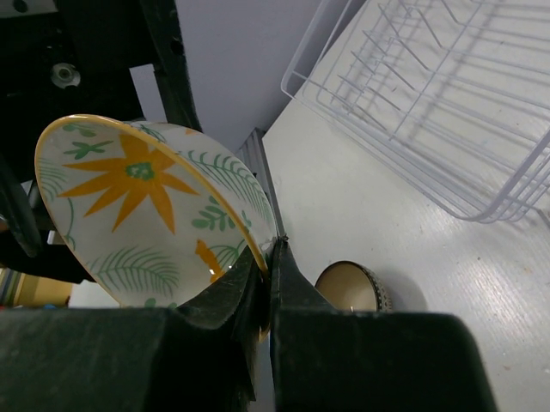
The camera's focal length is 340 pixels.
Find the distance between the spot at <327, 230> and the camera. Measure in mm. 554 millimetres.
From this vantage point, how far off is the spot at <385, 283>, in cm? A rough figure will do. 44 centimetres.
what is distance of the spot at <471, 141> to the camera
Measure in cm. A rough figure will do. 39 centimetres.
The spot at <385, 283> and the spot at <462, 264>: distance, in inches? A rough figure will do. 4 inches.
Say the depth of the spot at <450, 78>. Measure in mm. 433 millimetres.
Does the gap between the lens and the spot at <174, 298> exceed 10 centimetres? Yes.
